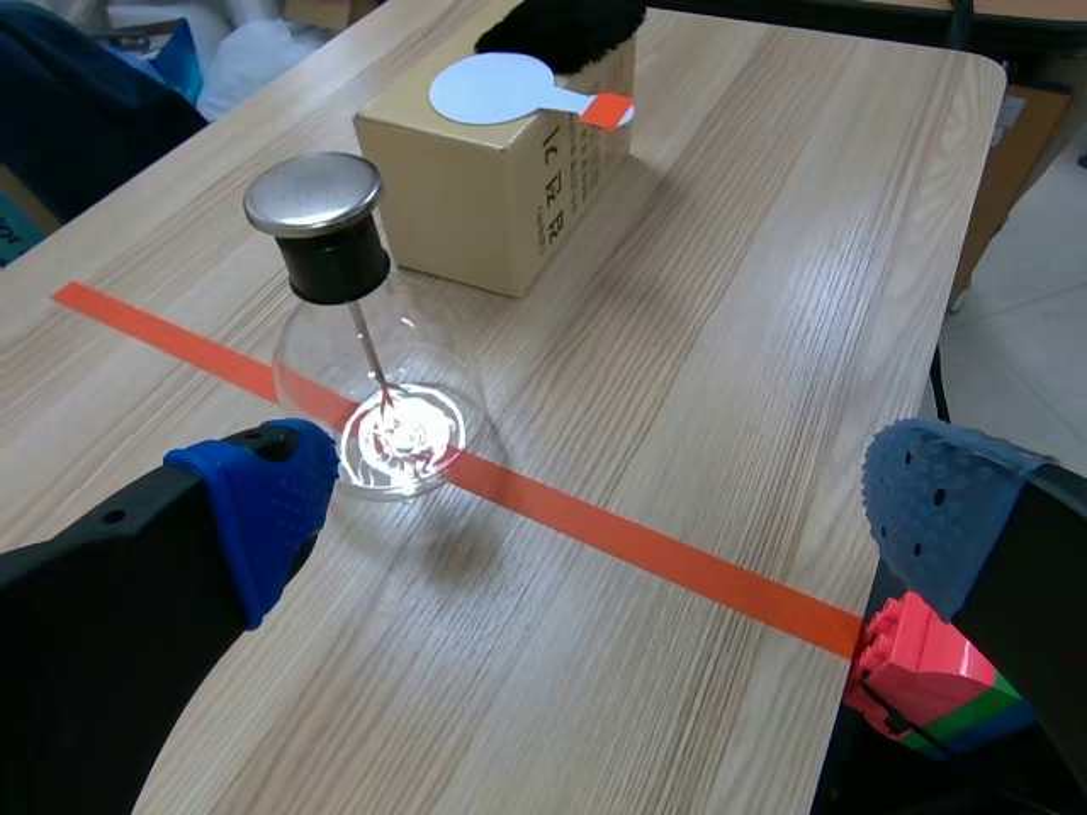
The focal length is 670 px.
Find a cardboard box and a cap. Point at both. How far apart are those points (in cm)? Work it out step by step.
Cardboard box: pixel (481, 202), depth ≈ 36.8 cm
Cap: pixel (315, 202), depth ≈ 23.1 cm
Offset across the image ≈ 6.3 cm
Depth offset = 36.8 - 23.1 = 13.7 cm
Straight-line distance = √(offset across the image² + depth offset²) = √(6.3² + 13.7²) = 15.1 cm
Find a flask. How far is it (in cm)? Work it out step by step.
Position in the image: (371, 364)
Opposite edges: (270, 168), (431, 488)
Apparent size = √((431 - 270)² + (488 - 168)²) = 358 px
Actual size ≈ 16.2 cm
Distance = focal length · actual size / apparent size = 670 · 16.2 / 358 = 30.3 cm
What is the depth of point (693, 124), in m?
0.515
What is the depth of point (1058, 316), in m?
1.303
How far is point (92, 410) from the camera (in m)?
0.388
